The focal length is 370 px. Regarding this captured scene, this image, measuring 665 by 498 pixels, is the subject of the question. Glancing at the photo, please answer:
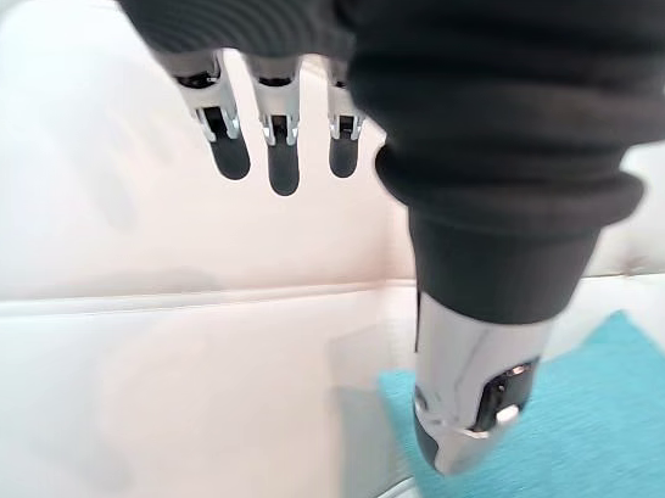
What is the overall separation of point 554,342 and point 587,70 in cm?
55.9

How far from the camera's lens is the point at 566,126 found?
4.6 centimetres

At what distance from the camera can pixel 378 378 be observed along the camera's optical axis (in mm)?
313

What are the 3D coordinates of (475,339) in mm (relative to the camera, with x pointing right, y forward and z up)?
(25, 62, -15)

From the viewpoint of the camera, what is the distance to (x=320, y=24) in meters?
0.061

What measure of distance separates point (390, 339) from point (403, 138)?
0.295 metres

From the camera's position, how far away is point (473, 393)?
0.068 metres

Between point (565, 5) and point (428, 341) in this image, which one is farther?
point (428, 341)

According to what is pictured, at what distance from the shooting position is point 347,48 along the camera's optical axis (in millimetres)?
61

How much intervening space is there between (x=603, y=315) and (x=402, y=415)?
366 millimetres

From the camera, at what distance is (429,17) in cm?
4.6

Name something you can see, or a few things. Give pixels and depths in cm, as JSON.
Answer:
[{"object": "blue cushion", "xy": [581, 442], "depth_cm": 28.6}]

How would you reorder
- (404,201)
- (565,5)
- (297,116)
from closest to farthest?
(565,5) < (404,201) < (297,116)

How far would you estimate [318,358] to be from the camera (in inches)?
11.31

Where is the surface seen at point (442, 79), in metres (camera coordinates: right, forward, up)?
(0.015, 0.049, 0.022)

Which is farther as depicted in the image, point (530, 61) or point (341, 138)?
point (341, 138)

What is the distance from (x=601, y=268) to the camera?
1.639 feet

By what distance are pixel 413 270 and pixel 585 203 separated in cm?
32.2
